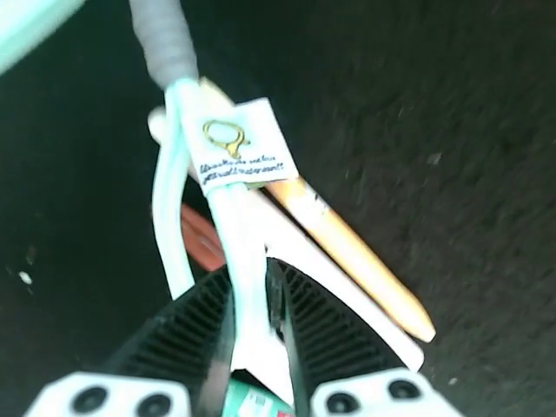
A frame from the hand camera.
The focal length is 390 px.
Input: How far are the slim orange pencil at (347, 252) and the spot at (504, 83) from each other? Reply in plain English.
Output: From the slim orange pencil at (347, 252) to the spot at (504, 83) it is 8.9 centimetres.
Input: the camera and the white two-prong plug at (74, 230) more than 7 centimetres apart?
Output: I can't find the white two-prong plug in this picture.
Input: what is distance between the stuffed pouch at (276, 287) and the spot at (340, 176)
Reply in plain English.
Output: I can't see the stuffed pouch here.
